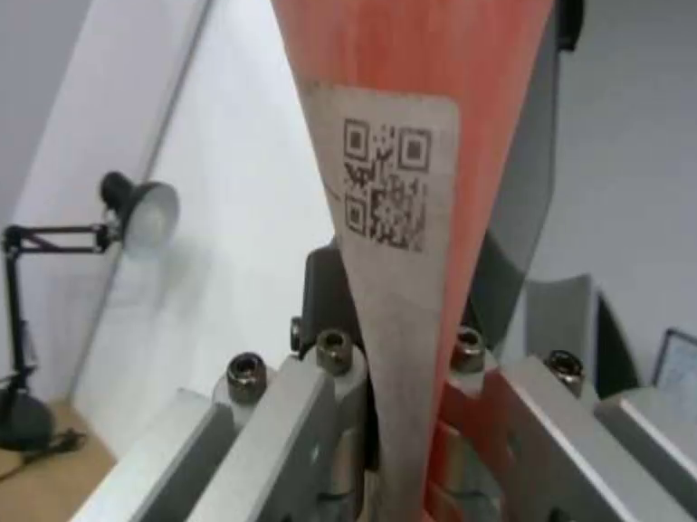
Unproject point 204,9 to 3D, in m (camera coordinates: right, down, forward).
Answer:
(-0.354, -0.463, 1.038)

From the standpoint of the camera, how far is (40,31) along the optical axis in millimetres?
1090

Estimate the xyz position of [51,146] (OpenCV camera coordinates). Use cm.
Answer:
(-82.8, -24.1, 117.2)

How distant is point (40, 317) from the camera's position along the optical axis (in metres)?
1.088

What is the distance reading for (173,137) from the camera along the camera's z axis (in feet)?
3.377

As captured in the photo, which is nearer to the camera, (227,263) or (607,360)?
(227,263)

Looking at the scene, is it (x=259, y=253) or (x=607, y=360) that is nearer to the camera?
(x=259, y=253)

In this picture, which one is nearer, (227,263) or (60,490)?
(60,490)

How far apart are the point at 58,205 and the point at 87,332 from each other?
0.295 meters

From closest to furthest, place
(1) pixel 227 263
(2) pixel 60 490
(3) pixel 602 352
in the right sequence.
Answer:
(2) pixel 60 490 < (1) pixel 227 263 < (3) pixel 602 352

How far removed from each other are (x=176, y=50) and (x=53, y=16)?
38.5 cm

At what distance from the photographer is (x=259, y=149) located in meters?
0.912

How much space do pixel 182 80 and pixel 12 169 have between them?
1.759ft

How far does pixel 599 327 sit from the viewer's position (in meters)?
1.309

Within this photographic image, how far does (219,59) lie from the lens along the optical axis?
0.995 m

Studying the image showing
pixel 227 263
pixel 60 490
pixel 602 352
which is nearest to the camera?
pixel 60 490

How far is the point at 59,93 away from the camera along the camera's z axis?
1.181 meters

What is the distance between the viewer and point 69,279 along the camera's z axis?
3.498ft

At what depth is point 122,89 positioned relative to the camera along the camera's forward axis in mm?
1089

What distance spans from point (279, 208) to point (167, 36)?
493mm

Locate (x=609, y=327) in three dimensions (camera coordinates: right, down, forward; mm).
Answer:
(777, 148, 1323)

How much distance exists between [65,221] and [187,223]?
38.8cm

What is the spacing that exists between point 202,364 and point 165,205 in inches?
9.93
